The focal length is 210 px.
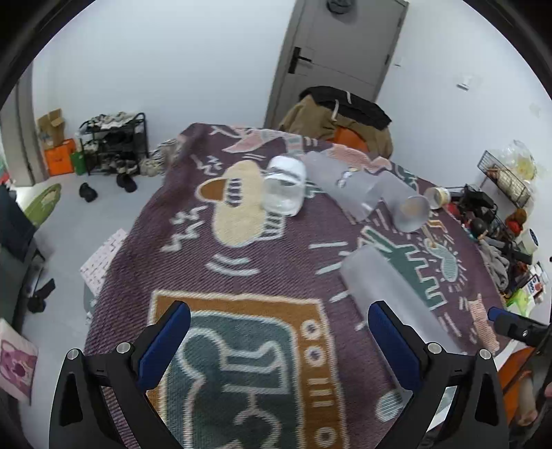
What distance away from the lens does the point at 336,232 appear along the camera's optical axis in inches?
12.65

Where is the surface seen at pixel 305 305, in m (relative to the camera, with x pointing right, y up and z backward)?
(0.031, -0.072, -0.225)

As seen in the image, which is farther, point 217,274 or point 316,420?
point 217,274

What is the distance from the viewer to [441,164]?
894 mm

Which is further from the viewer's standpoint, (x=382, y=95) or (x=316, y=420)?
(x=382, y=95)

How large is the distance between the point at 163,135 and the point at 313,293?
1.874m

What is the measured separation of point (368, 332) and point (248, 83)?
5.615ft

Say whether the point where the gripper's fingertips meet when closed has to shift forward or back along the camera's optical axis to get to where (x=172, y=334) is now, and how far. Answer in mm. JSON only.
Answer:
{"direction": "back", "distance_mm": 47}

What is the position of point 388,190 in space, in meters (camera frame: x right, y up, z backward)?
(0.242, 0.107, -0.408)

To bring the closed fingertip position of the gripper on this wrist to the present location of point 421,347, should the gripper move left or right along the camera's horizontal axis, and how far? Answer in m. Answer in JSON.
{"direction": "right", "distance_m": 0.059}

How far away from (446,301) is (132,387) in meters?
0.412

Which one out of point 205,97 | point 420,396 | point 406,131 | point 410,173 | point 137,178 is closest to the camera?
point 420,396

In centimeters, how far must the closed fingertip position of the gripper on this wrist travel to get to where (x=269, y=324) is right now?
8.7

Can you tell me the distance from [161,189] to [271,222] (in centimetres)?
16.2

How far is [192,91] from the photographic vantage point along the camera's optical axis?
1.252 metres

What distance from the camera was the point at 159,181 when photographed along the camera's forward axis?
1446mm

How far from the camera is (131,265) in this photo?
17.9cm

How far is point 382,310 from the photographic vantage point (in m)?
0.094

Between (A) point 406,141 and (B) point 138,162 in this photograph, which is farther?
(B) point 138,162

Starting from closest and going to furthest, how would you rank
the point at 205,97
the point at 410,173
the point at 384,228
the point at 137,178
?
1. the point at 384,228
2. the point at 410,173
3. the point at 205,97
4. the point at 137,178

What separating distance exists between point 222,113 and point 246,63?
460mm

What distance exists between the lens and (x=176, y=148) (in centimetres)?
41.5

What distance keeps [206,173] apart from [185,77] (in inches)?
58.43

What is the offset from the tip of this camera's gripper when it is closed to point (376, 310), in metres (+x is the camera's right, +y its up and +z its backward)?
(0.052, -0.002, 0.031)

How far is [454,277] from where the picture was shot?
319 mm

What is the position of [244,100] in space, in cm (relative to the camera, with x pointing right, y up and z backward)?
(-26.0, 109.0, -138.9)

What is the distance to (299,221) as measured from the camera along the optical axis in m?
0.319
